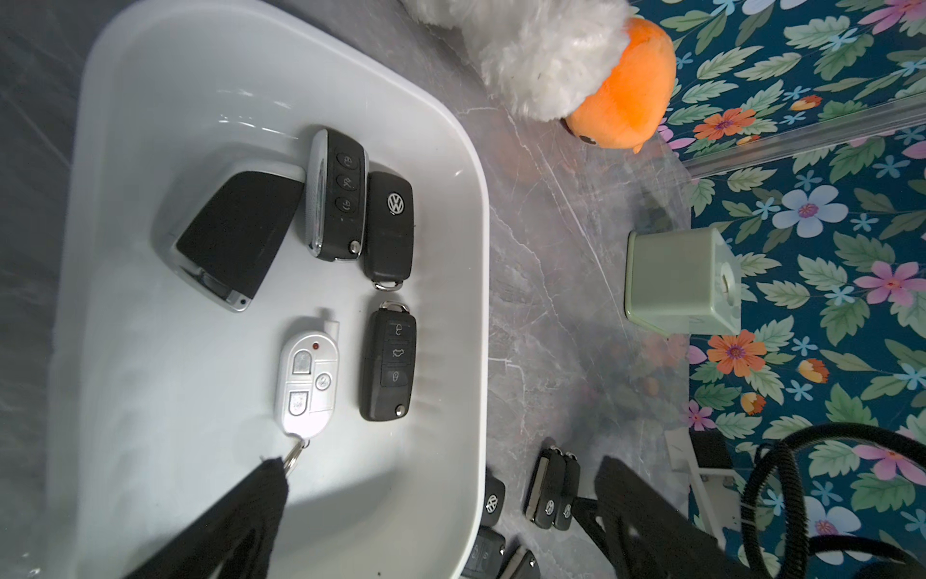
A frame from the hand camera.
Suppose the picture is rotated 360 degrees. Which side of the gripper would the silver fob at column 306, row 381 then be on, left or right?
Left.
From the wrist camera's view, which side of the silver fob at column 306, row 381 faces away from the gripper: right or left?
Left.
